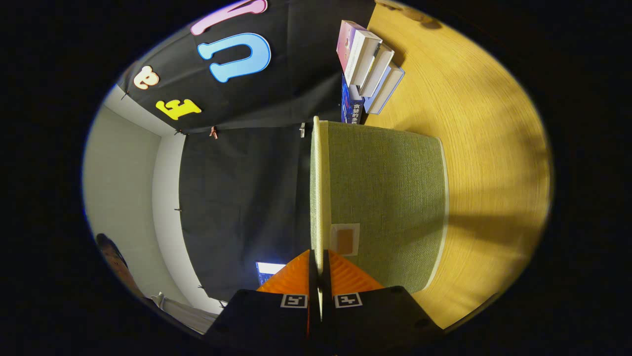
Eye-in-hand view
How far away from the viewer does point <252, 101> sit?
Depth: 79.2 cm.
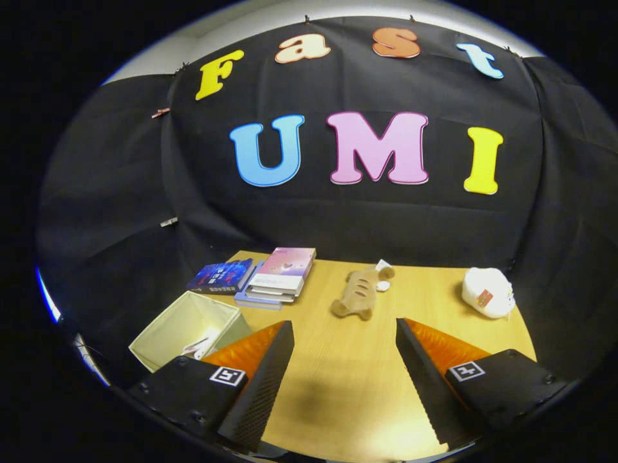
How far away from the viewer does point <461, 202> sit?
Depth: 62.2 cm.
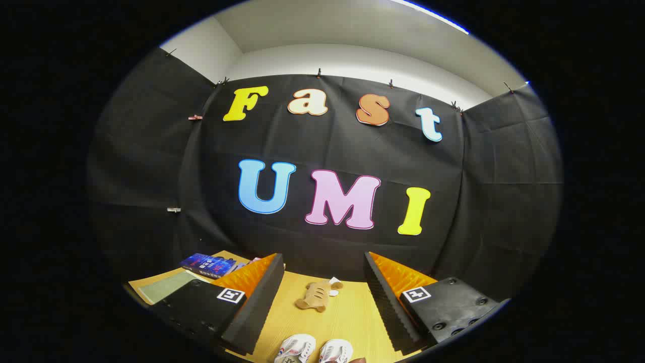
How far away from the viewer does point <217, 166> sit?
Depth: 88.7 cm.
